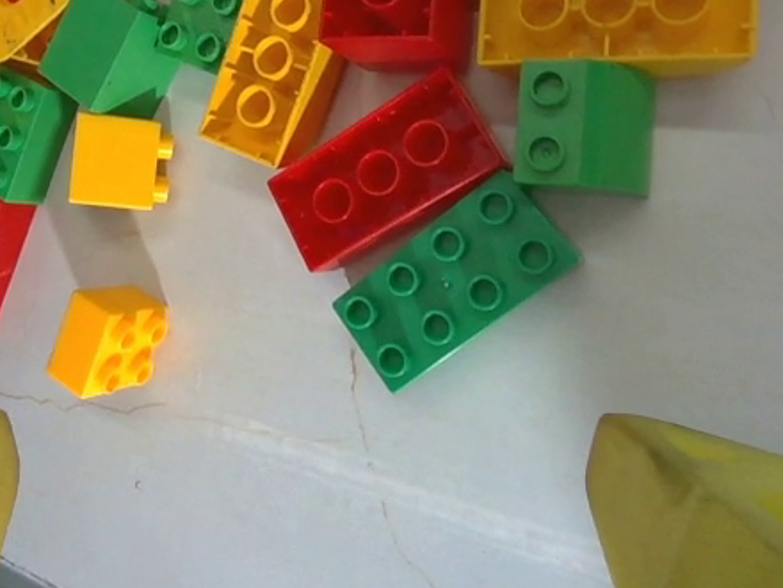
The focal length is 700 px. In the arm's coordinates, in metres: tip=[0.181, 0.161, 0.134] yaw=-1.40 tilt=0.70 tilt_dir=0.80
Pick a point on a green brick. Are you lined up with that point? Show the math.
Green brick: at (493, 250)
Spot straight below the gripper: (488, 344)
Gap right in the image ≈ 0.006 m
Gap up in the image ≈ 0.027 m
Image right, in the arm's axes = (cos(yaw), sin(yaw)) = (cos(-1.40), sin(-1.40)) = (0.170, -0.985)
Image up, in the arm's axes = (-sin(yaw), cos(yaw)) = (0.985, 0.170)
Move = gap right × image right + gap up × image up = 0.006 × (0.170, -0.985) + 0.027 × (0.985, 0.170) = (0.028, -0.001) m
Goal = tip + move = (0.181, 0.161) + (0.028, -0.001) = (0.209, 0.160) m
Distance to move = √(0.028² + (-0.001)²) = 0.028 m
Lined up (within 0.02 m)? 0.028 ≥ 0.02, so no
